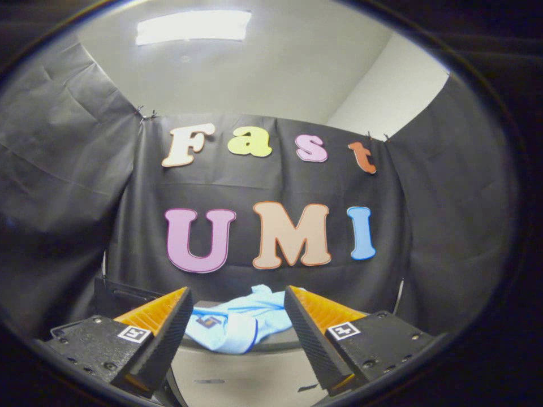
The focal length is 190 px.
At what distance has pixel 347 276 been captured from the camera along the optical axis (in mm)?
707

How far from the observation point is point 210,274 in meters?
0.639

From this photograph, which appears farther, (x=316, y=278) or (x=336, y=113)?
(x=336, y=113)

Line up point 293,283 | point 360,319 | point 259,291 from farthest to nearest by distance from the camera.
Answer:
point 293,283 → point 259,291 → point 360,319

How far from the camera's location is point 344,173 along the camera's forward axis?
37.10 inches

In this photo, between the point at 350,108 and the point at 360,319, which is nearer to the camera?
the point at 360,319

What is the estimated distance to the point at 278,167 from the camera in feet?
2.894

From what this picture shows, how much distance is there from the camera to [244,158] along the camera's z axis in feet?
2.866

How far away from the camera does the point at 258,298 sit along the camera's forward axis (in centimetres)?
33.4

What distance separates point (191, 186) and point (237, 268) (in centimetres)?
45.4

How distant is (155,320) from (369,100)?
2554mm

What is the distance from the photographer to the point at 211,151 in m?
0.864

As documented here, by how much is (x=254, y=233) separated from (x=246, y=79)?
87.63 inches

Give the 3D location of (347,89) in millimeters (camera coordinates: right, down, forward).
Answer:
(1192, -1878, 2021)

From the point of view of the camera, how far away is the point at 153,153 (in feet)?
2.646

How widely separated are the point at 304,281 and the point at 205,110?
8.269ft

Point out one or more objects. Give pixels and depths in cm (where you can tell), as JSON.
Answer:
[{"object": "black cloth booth wall", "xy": [45, 198]}, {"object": "light blue garment", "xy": [237, 325], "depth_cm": 20.1}, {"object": "ceiling light", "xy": [192, 25]}]

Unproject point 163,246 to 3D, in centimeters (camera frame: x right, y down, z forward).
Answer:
(-44.0, 20.4, 64.8)
